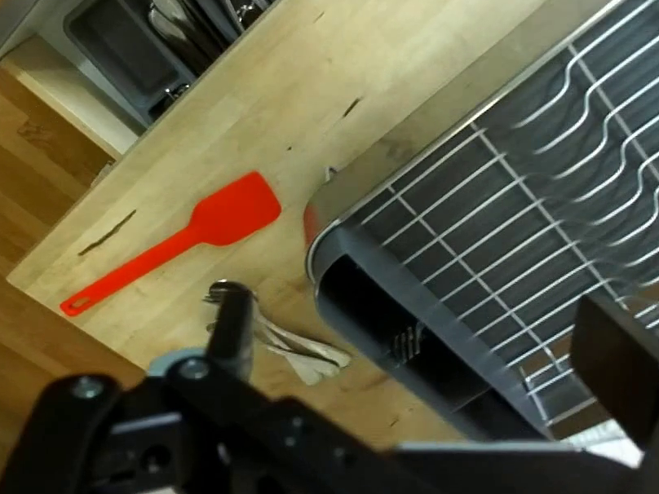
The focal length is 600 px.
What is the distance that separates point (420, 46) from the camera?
1.646ft

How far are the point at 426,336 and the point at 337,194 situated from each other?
138mm

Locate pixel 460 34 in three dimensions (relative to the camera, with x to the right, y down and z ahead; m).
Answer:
(0.107, -0.175, 0.499)

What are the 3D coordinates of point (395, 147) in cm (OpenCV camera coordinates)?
(4.9, -7.5, 45.4)

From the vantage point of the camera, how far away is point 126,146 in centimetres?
64.4

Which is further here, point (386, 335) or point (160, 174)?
point (160, 174)

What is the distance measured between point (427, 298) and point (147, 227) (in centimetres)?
27.5

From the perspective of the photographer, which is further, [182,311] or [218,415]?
[182,311]

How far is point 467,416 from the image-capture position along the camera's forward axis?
1.811 feet

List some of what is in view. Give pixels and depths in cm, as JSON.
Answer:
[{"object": "fork", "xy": [406, 344], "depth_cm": 48.8}]

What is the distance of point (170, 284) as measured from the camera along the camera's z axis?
2.013 feet

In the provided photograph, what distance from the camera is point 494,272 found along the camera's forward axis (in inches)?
22.88

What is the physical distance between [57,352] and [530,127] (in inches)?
67.30

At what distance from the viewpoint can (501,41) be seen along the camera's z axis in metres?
0.478

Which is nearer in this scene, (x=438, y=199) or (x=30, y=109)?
(x=438, y=199)

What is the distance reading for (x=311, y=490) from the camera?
0.263 ft

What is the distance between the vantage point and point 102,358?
1.829 meters

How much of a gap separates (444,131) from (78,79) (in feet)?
1.441
